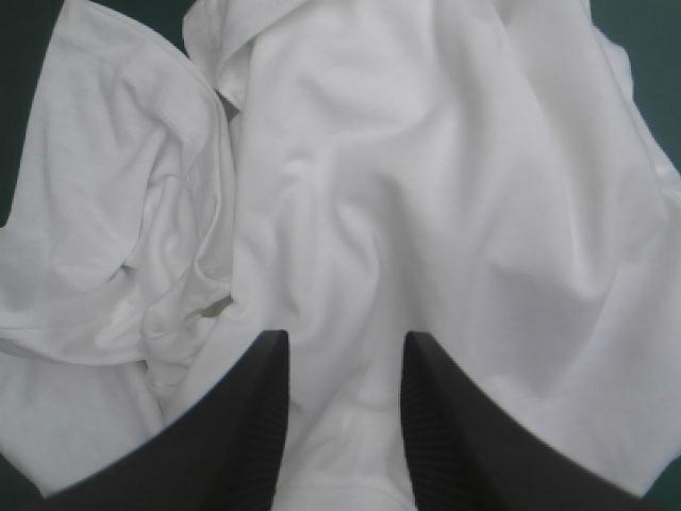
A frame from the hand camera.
Input: left shift needed to align gripper with the T-shirt near <427, 192>?
Output: No
Input: Find how much the T-shirt near <427, 192> is above or below the end effector axis, per the wrist camera. [cm]
Output: Up by 1.7 cm
Input: How far forward along the gripper's pointing direction does the T-shirt near <427, 192> sit relative to the gripper's fingertips? [cm]
Output: 8.8 cm
